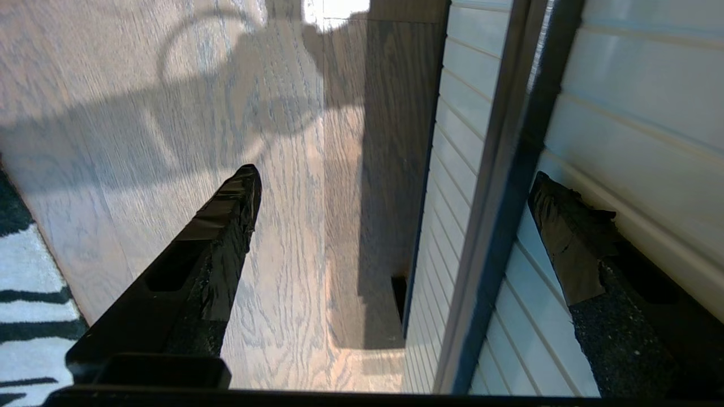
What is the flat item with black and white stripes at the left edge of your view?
It looks like a rug or mat with a black and white striped pattern.
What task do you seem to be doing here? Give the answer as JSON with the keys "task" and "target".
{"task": "reaching down to grip or move the edge of a panel", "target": "white grooved panel with a dark edge"}
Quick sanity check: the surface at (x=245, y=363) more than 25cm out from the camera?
Yes.
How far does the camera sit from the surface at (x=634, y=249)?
9.1cm.
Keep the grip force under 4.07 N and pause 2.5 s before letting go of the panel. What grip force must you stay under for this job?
You must keep the grip force under 4.07 N.
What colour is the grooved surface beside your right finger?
White
